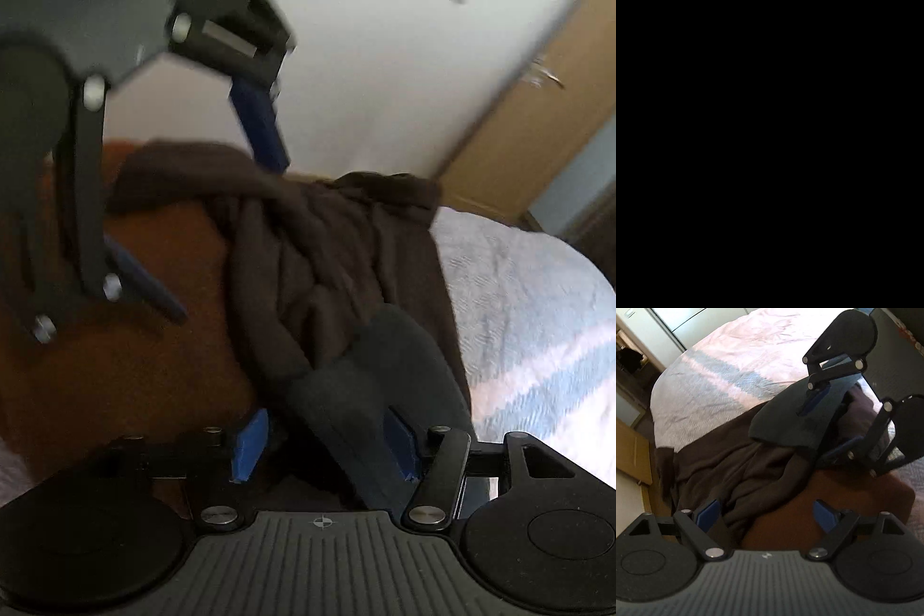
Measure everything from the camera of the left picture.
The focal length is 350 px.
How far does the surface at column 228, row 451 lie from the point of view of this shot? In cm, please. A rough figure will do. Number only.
8
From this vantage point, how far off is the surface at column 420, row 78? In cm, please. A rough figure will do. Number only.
79
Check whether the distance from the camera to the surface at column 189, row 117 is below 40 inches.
Yes
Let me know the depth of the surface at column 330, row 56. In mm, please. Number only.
713
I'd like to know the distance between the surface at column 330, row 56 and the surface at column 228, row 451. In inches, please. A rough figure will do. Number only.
36
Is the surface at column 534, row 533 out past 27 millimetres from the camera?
Yes
